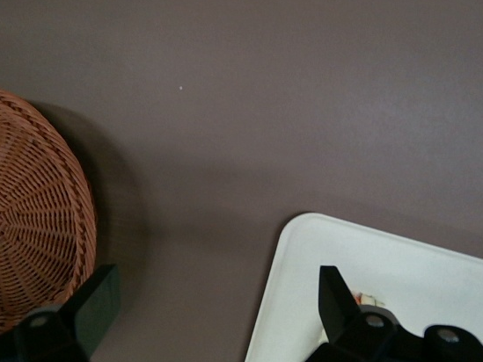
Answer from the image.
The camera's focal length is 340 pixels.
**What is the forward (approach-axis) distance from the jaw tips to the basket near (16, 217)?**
7.8 in

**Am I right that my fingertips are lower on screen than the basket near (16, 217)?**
yes

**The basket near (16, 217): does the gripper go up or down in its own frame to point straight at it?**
down

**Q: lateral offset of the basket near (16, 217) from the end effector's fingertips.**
9.2 in to the left

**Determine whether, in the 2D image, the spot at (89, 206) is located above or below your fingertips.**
above

